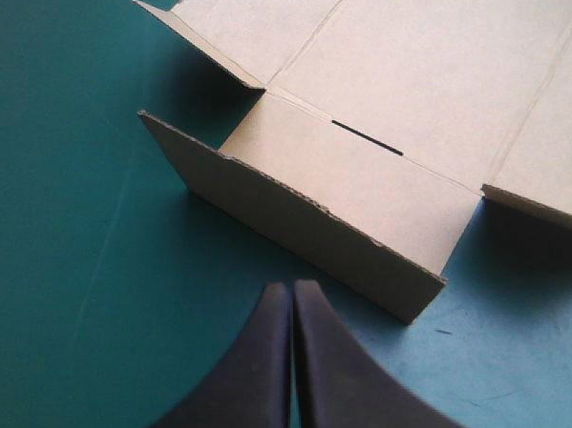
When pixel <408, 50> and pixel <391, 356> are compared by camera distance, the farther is pixel <408, 50>.
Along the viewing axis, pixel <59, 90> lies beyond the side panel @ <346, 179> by 5.5 cm.
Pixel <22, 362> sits 30.1 cm from the camera.
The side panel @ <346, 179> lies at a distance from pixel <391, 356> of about 12.0 cm.
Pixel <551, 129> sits 33.4 cm from the camera.
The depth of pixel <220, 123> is 36.1 cm.
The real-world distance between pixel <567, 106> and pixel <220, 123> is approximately 25.3 cm.
